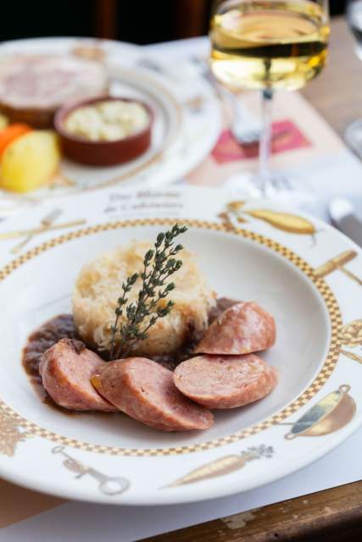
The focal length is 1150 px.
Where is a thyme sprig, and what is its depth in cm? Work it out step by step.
Position in the image: (146, 295)
Edges: (112, 359), (180, 225)
Apparent size = √((180 - 112)² + (359 - 225)²) = 150 px
Real size ≈ 8.6 cm
Distance from the camera = focal length × real size / apparent size = 1150 × 8.6 / 150 = 65.9 cm
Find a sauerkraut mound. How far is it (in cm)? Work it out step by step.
Position in the image: (108, 290)
Edges: (73, 295), (214, 306)
Apparent size = √((214 - 73)² + (306 - 295)²) = 141 px
Real size ≈ 8.6 cm
Distance from the camera = focal length × real size / apparent size = 1150 × 8.6 / 141 = 70.1 cm
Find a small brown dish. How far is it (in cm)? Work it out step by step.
Position in the image: (102, 146)
Edges: (58, 133), (150, 141)
Apparent size = √((150 - 58)² + (141 - 133)²) = 92 px
Real size ≈ 7.4 cm
Distance from the camera = focal length × real size / apparent size = 1150 × 7.4 / 92 = 92.5 cm
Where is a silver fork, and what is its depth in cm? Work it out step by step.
Position in the image: (241, 113)
Edges: (194, 56), (257, 142)
Apparent size = √((257 - 194)² + (142 - 56)²) = 107 px
Real size ≈ 9.0 cm
Distance from the camera = focal length × real size / apparent size = 1150 × 9.0 / 107 = 96.7 cm
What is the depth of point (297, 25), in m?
0.81
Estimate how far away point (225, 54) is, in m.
0.81
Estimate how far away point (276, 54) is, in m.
0.79
